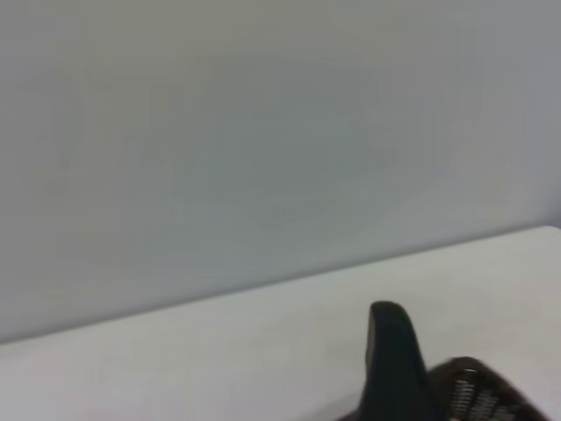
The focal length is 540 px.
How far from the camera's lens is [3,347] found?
0.69 m

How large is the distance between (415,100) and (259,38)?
243 millimetres

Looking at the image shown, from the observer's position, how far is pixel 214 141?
622 mm

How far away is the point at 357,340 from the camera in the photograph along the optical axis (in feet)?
2.47

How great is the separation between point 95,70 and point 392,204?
457 millimetres

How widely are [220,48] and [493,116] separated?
43.2 centimetres

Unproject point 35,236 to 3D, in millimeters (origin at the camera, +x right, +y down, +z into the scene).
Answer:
(-289, 22, 624)

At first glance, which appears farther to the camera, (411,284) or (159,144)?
(411,284)

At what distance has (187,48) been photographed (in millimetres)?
544

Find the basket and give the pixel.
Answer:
(477,395)

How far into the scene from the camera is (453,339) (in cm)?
75.8

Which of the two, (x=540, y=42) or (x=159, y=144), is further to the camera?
(x=540, y=42)

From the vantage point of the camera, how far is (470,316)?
800 millimetres

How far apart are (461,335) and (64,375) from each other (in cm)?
53.1

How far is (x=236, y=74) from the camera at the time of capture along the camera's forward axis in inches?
22.83

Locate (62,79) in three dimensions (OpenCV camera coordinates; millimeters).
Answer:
(-219, -135, 532)

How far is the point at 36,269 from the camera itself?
64.9 cm

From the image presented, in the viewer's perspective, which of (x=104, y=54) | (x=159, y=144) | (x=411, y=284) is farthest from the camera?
(x=411, y=284)
